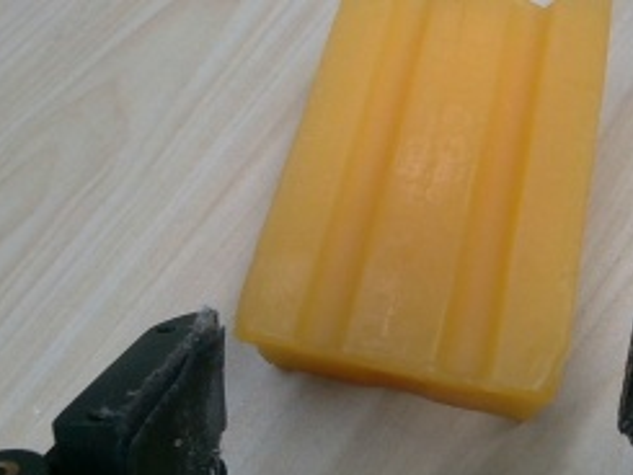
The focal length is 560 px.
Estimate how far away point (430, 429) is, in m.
0.142
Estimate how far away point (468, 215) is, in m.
0.128
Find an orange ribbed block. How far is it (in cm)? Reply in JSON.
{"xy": [409, 290], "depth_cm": 12.3}
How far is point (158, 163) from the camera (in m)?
0.177
